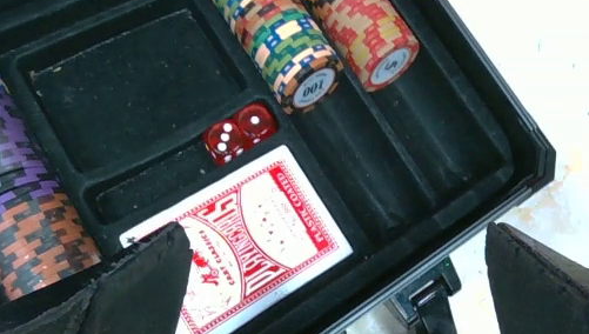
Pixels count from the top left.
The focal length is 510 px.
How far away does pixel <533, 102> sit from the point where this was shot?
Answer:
That's 12.6 inches.
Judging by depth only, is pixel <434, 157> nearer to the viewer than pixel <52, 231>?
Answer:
no
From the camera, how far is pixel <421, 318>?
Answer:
The depth is 9.3 inches.
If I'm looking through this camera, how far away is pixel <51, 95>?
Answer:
Pixel <51, 95> sits about 10.8 inches away.
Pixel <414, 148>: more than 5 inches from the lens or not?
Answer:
yes
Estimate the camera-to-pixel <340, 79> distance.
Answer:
11.1 inches or so.
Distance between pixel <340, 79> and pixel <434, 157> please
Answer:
I'd say 2.8 inches.
